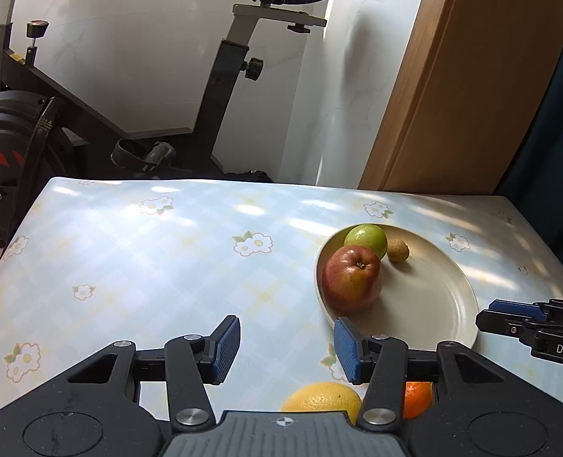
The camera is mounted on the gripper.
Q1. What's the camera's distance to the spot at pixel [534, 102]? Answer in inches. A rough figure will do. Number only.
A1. 17

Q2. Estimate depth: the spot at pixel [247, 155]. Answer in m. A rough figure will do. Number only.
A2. 1.11

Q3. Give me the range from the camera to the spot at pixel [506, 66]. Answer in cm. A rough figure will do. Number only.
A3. 38

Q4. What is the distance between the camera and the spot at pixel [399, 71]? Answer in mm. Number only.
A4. 440

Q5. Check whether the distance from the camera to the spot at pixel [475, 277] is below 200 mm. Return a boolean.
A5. False

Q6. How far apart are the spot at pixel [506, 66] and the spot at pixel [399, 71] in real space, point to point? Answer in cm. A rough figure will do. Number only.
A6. 20

